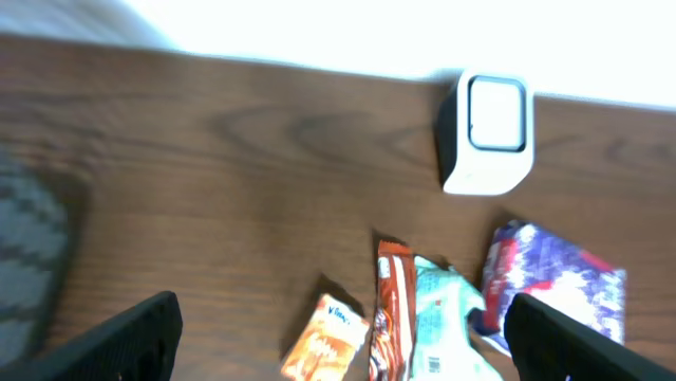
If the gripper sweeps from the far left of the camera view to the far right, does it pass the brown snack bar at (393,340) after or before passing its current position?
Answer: After
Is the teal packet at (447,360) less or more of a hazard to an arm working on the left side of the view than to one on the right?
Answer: Less
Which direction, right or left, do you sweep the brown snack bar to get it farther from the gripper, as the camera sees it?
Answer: Right
